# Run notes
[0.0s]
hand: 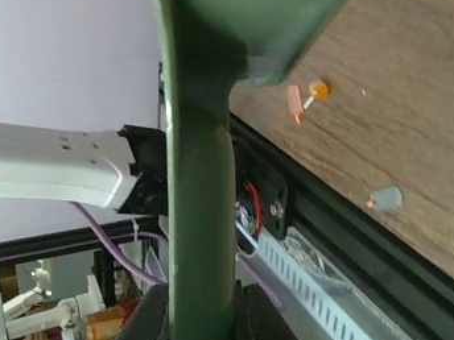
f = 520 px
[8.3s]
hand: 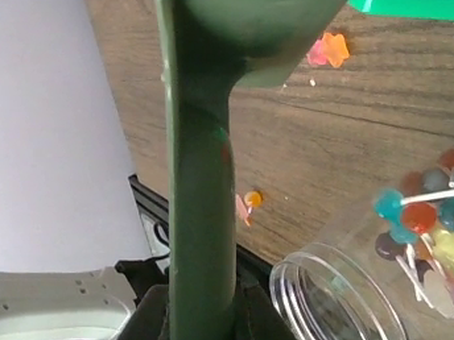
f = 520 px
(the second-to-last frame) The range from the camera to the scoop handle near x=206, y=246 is 3.0 inches.
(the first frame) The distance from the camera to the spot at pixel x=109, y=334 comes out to 39.1 inches.
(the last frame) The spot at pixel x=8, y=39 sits 28.8 inches from the camera.
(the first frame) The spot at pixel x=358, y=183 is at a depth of 16.3 inches.
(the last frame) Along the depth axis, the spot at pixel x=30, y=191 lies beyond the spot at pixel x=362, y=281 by 24.1 inches.
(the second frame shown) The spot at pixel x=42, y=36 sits 29.8 inches from the camera.
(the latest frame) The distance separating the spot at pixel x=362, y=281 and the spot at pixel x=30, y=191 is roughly 27.9 inches.
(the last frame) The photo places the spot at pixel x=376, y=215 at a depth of 8.8 inches.
